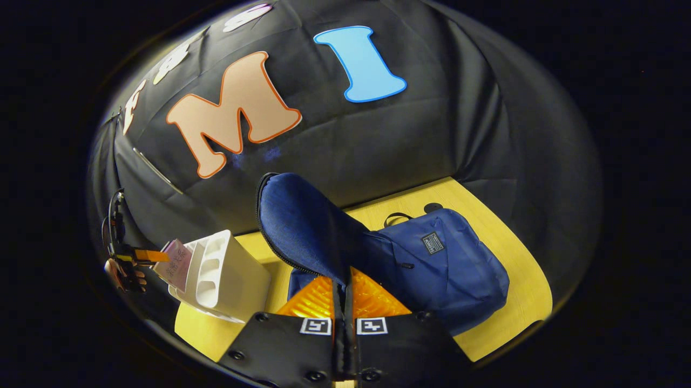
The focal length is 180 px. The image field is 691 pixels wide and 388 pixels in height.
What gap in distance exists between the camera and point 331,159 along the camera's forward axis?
0.414 meters

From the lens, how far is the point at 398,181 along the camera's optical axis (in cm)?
47.2

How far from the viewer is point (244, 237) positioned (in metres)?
0.628

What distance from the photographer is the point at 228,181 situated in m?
0.420

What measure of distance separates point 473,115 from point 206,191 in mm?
858

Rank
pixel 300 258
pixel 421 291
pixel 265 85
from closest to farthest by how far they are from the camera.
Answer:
pixel 300 258 < pixel 421 291 < pixel 265 85

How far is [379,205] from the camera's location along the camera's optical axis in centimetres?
49.9

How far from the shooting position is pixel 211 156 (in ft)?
1.184

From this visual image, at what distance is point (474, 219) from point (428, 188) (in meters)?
0.188

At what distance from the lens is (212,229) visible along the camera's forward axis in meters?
0.557

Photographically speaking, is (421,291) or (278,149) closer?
(421,291)

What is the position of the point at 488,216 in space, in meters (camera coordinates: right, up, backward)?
(0.349, -0.049, -0.312)

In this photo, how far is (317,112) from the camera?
0.342 metres

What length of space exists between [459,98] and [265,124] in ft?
1.665

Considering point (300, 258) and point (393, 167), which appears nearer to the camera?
point (300, 258)

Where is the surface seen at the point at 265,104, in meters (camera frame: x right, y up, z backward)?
(-0.185, 0.247, -0.312)

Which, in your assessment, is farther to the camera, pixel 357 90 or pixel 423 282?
pixel 357 90

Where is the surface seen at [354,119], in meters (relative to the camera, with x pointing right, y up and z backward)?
(0.020, 0.207, -0.357)

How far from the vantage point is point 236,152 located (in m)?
0.368

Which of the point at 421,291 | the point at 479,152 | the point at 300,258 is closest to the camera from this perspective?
the point at 300,258

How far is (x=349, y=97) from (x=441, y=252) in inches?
16.44

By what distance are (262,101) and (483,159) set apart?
65.1 cm

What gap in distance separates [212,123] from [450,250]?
2.119 feet
